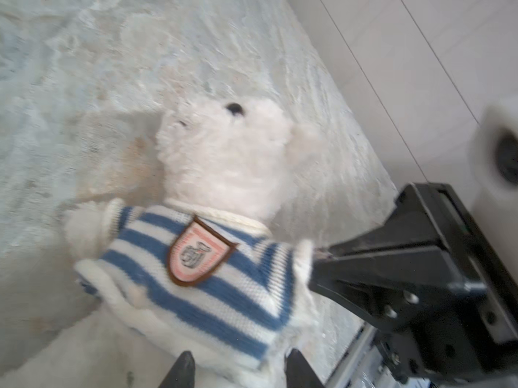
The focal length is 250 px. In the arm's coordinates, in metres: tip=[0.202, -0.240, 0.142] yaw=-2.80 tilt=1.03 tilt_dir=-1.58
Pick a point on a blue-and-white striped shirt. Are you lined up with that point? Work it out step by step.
Blue-and-white striped shirt: pixel (205, 293)
Spot straight below the gripper: (203, 362)
Gap right in the image ≈ -0.002 m
Gap up in the image ≈ 0.030 m
Image right, in the arm's axes = (cos(yaw), sin(yaw)) = (cos(-2.80), sin(-2.80)) = (-0.942, -0.335)
Image up, in the arm's axes = (-sin(yaw), cos(yaw)) = (0.335, -0.942)
Move = gap right × image right + gap up × image up = -0.002 × (-0.942, -0.335) + 0.030 × (0.335, -0.942) = (0.012, -0.028) m
New position = tip + move = (0.202, -0.240) + (0.012, -0.028) = (0.214, -0.268) m
Length of the move = √(0.012² + (-0.028)²) = 0.030 m
Lined up (within 0.02 m)? 0.030 ≥ 0.02, so no
